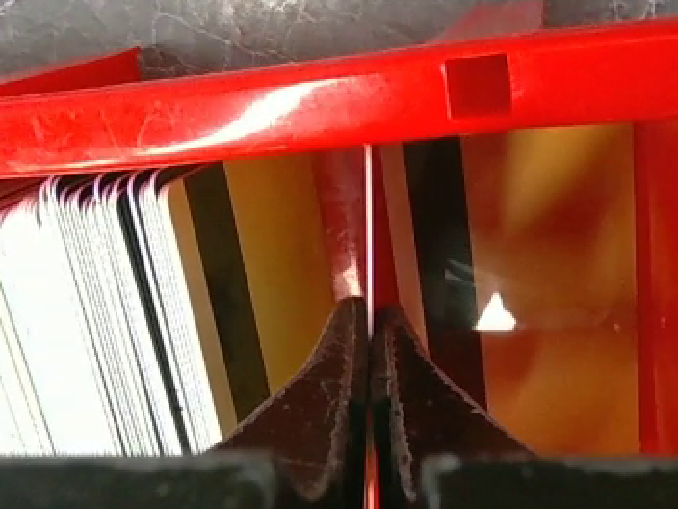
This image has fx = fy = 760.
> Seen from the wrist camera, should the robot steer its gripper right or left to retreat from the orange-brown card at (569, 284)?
left
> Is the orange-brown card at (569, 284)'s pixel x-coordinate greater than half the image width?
yes
